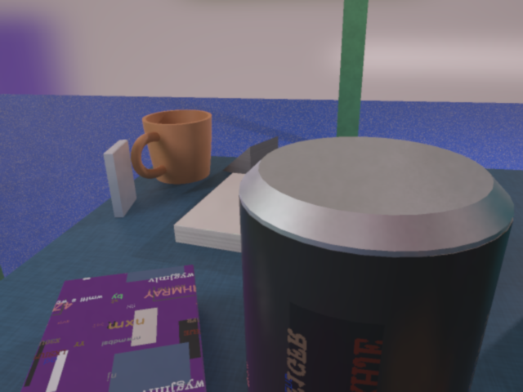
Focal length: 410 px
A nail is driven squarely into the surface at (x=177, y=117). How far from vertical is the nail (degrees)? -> 87 deg
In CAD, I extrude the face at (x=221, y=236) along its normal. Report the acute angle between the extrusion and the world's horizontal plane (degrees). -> 1 deg
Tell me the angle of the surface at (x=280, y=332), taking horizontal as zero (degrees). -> 90 deg
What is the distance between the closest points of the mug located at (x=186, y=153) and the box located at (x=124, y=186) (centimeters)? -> 0.4 cm
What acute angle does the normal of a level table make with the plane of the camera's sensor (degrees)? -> 24 deg
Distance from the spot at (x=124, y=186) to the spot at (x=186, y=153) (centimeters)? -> 7.9 cm
